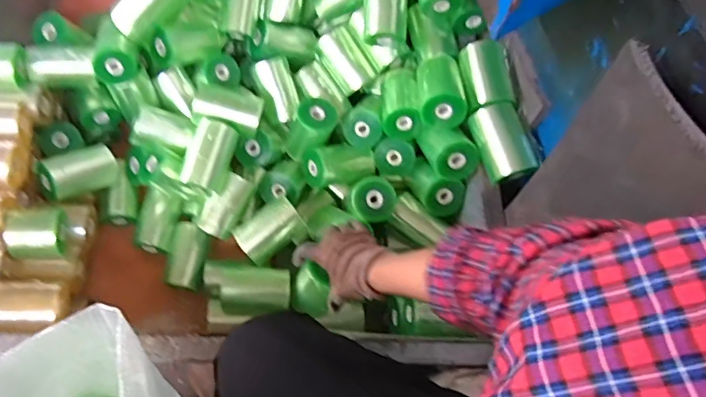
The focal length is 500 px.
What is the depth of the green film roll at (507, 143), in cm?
73.5
